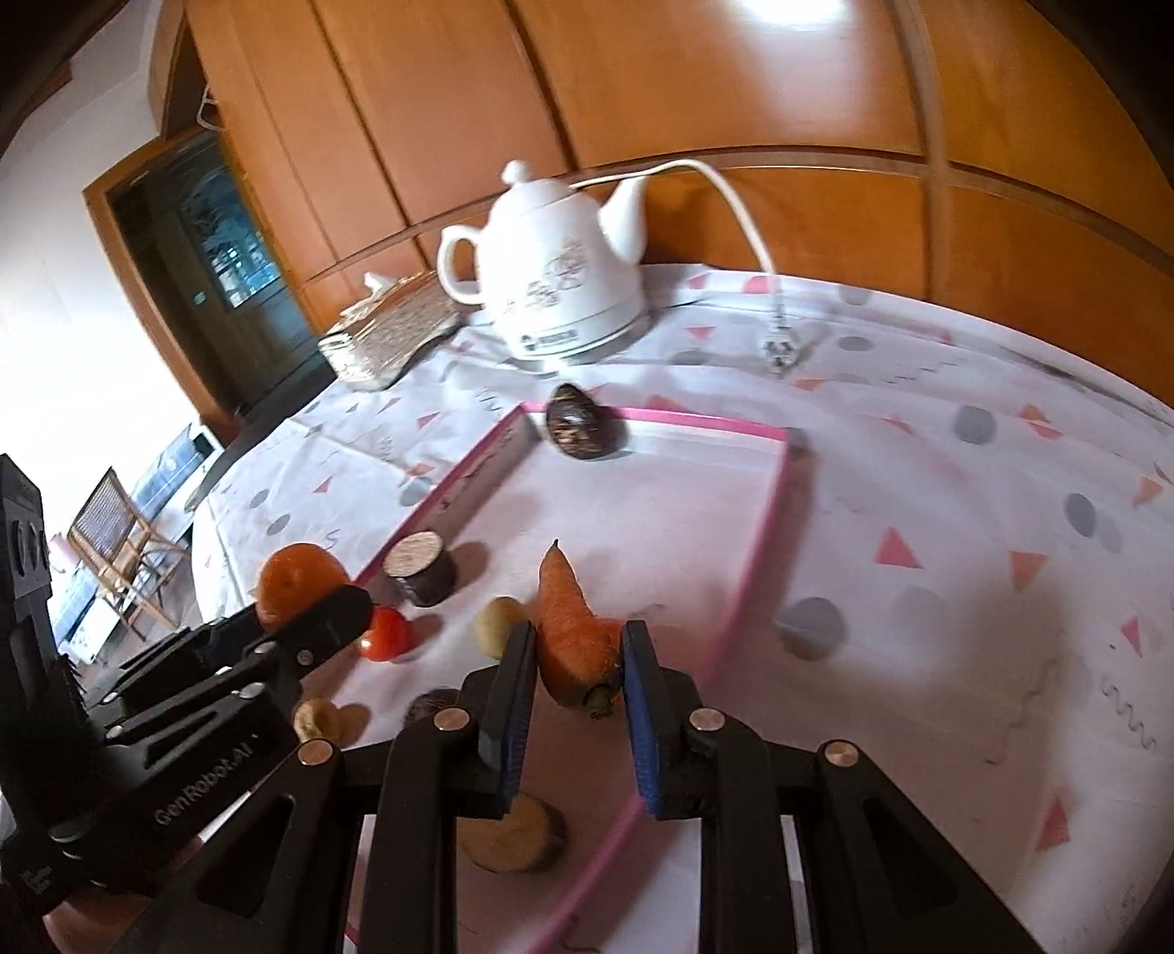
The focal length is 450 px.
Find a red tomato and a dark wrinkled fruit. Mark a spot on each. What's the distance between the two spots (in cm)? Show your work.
Red tomato: at (389, 637), depth ≈ 20.9 cm
Dark wrinkled fruit: at (580, 428), depth ≈ 26.0 cm
Offset in the image plane ≈ 14.8 cm
Depth offset = 26.0 − 20.9 = 5.1 cm
Straight-line distance = √(offset in the image plane² + depth offset²) = √(14.8² + 5.1²) = 15.7 cm
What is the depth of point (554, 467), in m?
0.291
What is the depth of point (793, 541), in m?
0.200
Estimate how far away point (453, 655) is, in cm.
21.2
